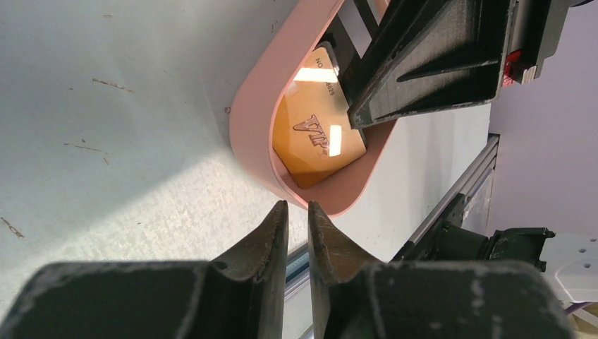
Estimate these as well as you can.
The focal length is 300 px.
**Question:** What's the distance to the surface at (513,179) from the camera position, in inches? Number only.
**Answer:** 25.6

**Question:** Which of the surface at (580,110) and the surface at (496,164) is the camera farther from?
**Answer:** surface at (496,164)

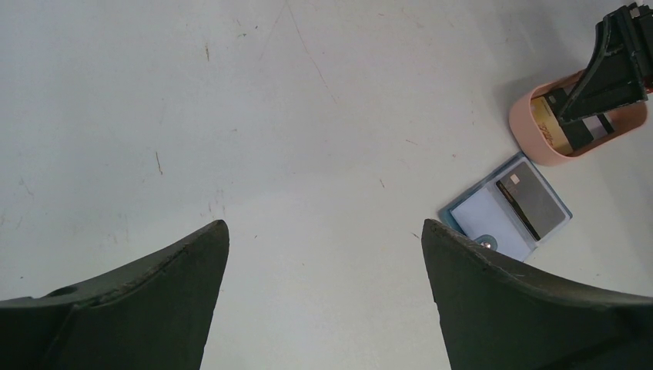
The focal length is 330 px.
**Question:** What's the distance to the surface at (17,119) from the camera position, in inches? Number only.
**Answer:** 12.6

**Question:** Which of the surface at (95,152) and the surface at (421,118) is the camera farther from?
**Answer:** surface at (421,118)

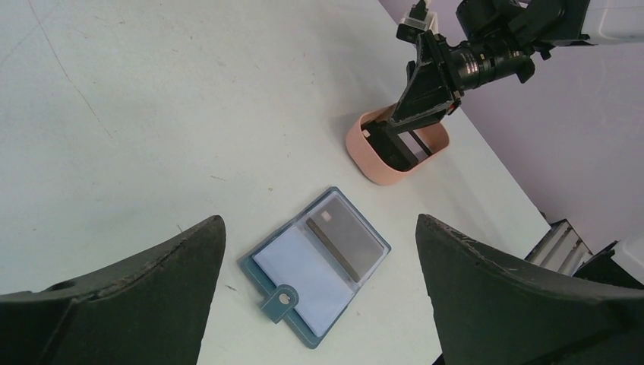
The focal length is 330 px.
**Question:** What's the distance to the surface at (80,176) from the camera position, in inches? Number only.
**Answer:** 10.9

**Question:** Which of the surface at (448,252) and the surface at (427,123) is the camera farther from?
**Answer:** surface at (427,123)

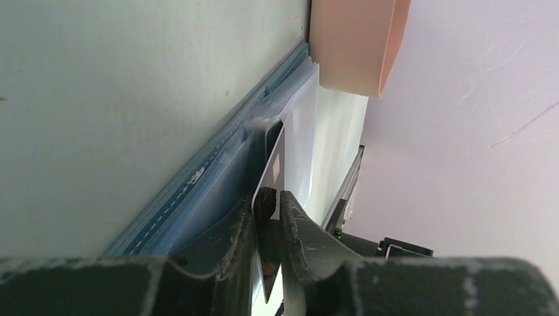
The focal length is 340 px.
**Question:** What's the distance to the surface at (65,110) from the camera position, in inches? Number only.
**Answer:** 2.4

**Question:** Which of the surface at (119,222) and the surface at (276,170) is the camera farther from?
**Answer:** surface at (276,170)

